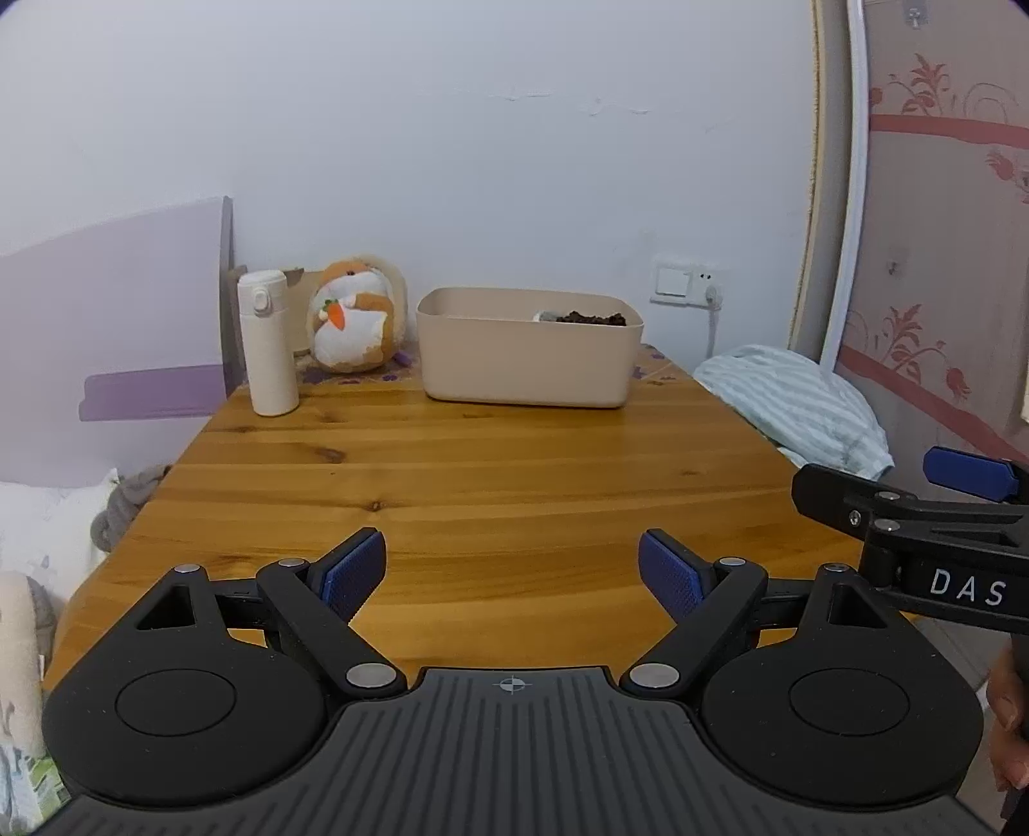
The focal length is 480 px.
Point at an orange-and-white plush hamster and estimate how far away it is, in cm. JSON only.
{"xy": [357, 316], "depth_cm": 65.8}
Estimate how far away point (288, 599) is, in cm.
7.9
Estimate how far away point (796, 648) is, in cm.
6.0
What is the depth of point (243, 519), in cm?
38.5
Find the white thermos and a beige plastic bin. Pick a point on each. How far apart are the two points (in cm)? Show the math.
White thermos: pixel (267, 345), depth ≈ 53.2 cm
Beige plastic bin: pixel (528, 351), depth ≈ 58.5 cm
Gap across the image ≈ 32.0 cm
Depth gap = 58.5 - 53.2 = 5.3 cm
Straight-line distance = sqrt(gap across the image^2 + depth gap^2) = sqrt(32.0^2 + 5.3^2) = 32.4 cm
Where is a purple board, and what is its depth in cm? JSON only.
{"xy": [116, 309], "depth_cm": 64.9}
